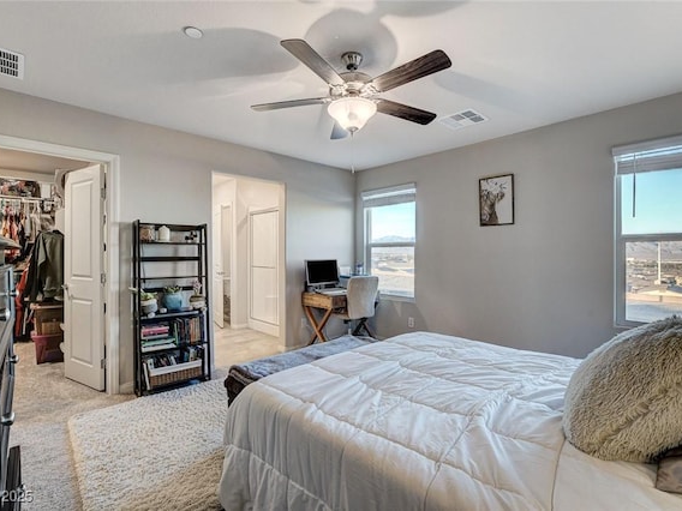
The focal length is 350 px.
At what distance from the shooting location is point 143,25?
1911mm

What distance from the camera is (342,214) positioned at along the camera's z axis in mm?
5071

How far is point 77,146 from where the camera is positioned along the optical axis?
296 centimetres

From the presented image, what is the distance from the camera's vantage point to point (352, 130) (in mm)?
2132

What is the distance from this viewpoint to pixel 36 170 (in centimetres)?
509

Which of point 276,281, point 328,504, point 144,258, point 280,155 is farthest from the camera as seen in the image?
point 276,281

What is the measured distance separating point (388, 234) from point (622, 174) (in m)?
2.66

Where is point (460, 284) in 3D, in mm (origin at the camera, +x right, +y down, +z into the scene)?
(1395, 341, 3988)

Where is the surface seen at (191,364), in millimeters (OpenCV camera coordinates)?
(-1426, 1041, 3357)

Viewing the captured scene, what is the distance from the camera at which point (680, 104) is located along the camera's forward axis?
2.58 m

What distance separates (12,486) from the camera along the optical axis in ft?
4.04

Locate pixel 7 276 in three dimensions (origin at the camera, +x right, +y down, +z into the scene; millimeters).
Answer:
(-1185, 75, 1266)

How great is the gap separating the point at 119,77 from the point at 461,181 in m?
3.33

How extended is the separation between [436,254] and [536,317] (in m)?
1.29

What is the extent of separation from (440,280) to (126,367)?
133 inches

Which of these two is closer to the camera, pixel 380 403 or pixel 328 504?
pixel 328 504

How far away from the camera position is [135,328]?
3204mm

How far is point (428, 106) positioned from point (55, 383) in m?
4.31

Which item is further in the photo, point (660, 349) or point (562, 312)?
point (562, 312)

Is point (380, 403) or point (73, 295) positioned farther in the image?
point (73, 295)

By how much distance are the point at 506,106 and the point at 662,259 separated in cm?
178

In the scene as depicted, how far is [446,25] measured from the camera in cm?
187

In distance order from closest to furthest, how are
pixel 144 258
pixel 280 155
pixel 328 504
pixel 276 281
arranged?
pixel 328 504 → pixel 144 258 → pixel 280 155 → pixel 276 281
